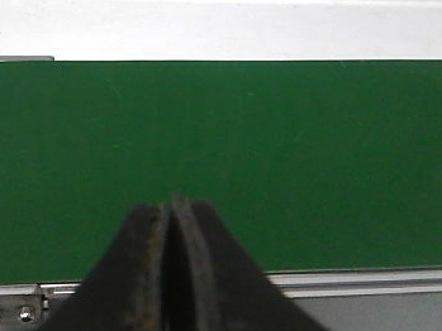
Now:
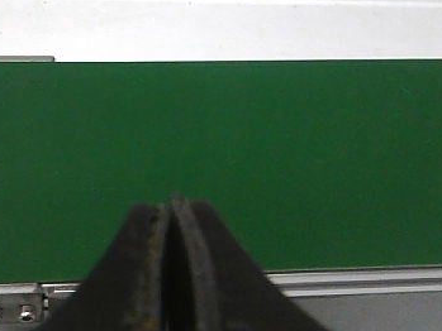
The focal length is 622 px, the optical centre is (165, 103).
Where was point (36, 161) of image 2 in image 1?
[35, 161]
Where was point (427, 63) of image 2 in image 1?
[427, 63]
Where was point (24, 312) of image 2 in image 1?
[24, 313]
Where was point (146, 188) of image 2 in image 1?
[146, 189]
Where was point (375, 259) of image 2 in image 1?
[375, 260]
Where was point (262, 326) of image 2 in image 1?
on the gripper
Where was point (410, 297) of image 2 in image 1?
[411, 298]
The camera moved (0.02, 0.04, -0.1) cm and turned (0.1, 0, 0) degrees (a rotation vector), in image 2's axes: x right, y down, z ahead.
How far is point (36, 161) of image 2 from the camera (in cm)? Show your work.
Match in image 1: (35, 161)
Lens distortion: small
Corrected for the turn = (35, 161) rotated by (-0.1, 0, 0) degrees = (35, 162)
Disparity in x = 35 - 36 = -1 px, too small to triangulate
Depth ~ 33.0 cm
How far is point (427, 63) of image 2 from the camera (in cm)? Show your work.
Match in image 1: (427, 63)
Lens distortion: small
Corrected for the turn = (427, 63) rotated by (-0.1, 0, 0) degrees = (427, 64)
Disparity in y = 64 - 63 = 1 px, too small to triangulate
Depth ~ 41.2 cm
